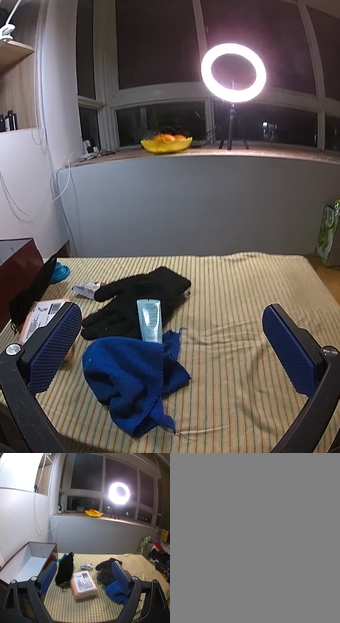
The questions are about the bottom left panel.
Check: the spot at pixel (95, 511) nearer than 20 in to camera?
No

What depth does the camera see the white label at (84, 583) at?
10.0 in

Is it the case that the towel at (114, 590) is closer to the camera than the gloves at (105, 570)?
Yes

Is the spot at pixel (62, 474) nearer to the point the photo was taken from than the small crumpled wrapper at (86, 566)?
No

